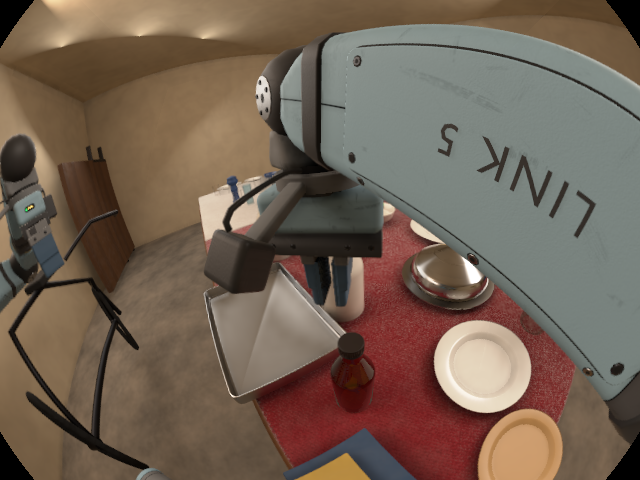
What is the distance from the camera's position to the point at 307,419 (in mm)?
297

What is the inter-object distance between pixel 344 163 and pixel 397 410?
39.5 centimetres

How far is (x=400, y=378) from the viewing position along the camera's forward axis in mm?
342

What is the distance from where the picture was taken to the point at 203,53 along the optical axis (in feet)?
8.014

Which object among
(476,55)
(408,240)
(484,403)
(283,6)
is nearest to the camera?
(476,55)

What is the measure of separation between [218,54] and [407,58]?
4.500 metres

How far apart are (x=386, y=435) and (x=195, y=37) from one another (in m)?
3.946

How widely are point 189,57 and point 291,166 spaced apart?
4290 millimetres

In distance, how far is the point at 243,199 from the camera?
9.8cm

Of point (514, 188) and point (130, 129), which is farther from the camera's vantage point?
point (130, 129)

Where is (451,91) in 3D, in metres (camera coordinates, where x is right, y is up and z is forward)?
(0.029, 0.033, 0.036)

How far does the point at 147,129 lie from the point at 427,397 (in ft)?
14.888

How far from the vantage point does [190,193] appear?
357.1 cm

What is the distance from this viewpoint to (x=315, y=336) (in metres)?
0.462

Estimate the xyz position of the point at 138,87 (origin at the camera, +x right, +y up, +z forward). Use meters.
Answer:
(-3.125, 2.625, 2.317)

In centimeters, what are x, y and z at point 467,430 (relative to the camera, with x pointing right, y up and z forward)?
(23.9, -30.9, 21.3)

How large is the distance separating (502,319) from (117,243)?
409.4 centimetres

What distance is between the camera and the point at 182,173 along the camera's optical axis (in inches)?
132.64

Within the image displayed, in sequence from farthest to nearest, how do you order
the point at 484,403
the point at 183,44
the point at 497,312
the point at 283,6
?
1. the point at 183,44
2. the point at 283,6
3. the point at 497,312
4. the point at 484,403

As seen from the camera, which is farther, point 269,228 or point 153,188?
point 153,188

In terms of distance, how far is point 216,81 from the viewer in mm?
3046

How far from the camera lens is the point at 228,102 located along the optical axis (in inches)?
131.01

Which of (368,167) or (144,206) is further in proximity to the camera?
(144,206)
